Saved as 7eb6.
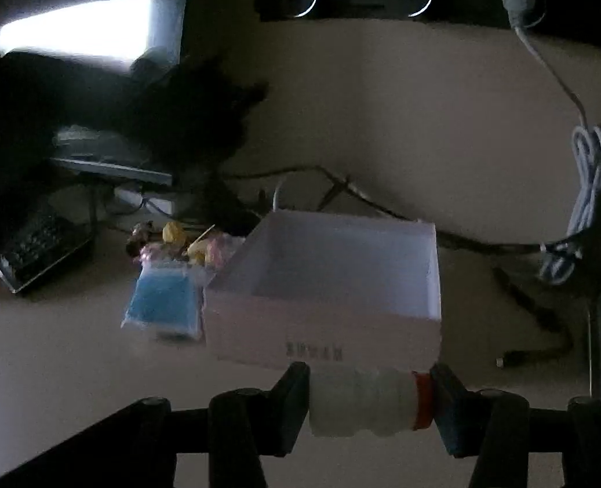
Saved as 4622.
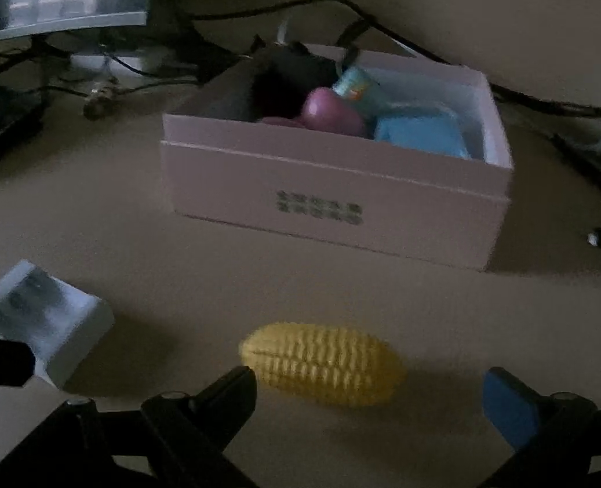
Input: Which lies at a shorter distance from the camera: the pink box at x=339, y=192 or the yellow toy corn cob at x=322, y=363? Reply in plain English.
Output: The pink box at x=339, y=192 and the yellow toy corn cob at x=322, y=363 differ in depth, and the closer of them is the yellow toy corn cob.
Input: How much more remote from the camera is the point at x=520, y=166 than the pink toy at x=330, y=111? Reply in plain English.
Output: The distance from the camera to the point at x=520, y=166 exceeds that to the pink toy at x=330, y=111 by 53 mm.
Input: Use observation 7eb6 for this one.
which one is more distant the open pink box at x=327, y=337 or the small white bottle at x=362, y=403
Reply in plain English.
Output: Of the open pink box at x=327, y=337 and the small white bottle at x=362, y=403, the one with the larger depth is the open pink box.
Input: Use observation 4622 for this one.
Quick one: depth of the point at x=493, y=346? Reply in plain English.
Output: From where the picture was taken, the point at x=493, y=346 is about 188 mm away.
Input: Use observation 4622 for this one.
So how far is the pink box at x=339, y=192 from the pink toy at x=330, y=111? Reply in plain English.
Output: distance from the pink box at x=339, y=192 to the pink toy at x=330, y=111 is roughly 82 mm
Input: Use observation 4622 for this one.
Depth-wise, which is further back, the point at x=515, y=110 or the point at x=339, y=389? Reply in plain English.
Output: Measured from the camera, the farther of the point at x=515, y=110 and the point at x=339, y=389 is the point at x=515, y=110.
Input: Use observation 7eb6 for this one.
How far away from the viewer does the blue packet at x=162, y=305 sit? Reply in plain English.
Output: From the look of it, the blue packet at x=162, y=305 is 391 mm from the camera.
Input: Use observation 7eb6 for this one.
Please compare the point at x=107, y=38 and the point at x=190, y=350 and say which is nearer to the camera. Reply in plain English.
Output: In the comparison between the point at x=107, y=38 and the point at x=190, y=350, the closer to the camera is the point at x=190, y=350.
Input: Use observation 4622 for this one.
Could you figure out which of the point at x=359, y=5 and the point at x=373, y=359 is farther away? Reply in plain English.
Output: Of the two, the point at x=359, y=5 and the point at x=373, y=359, the farther is the point at x=359, y=5.
